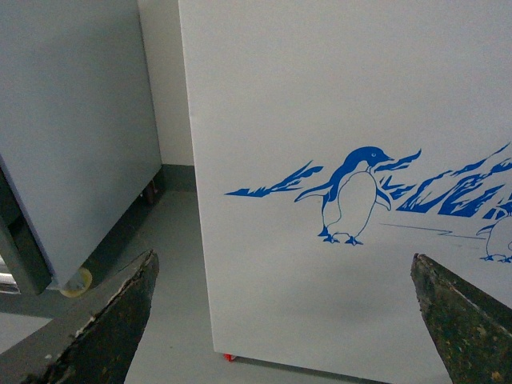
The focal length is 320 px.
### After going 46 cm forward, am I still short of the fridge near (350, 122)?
No

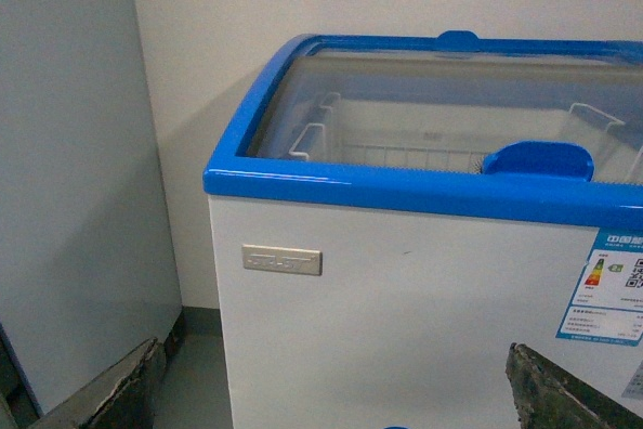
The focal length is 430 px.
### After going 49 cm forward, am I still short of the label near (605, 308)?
No

